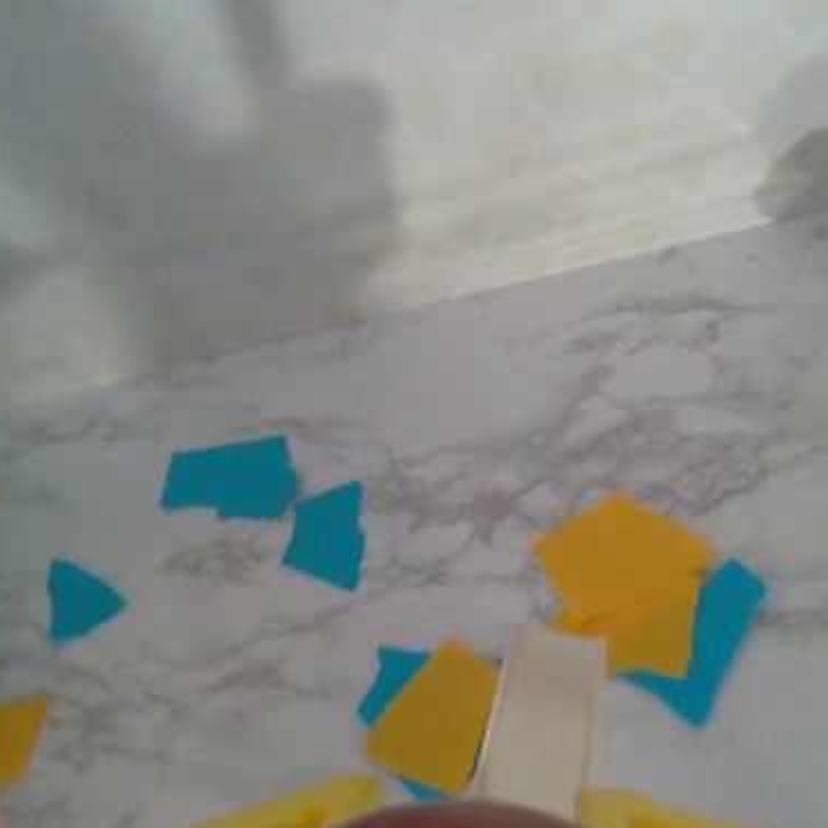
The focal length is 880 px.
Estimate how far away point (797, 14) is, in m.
0.42
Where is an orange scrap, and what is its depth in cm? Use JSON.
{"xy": [435, 715], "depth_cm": 37.5}
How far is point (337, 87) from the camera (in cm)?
44.2
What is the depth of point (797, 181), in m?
0.49
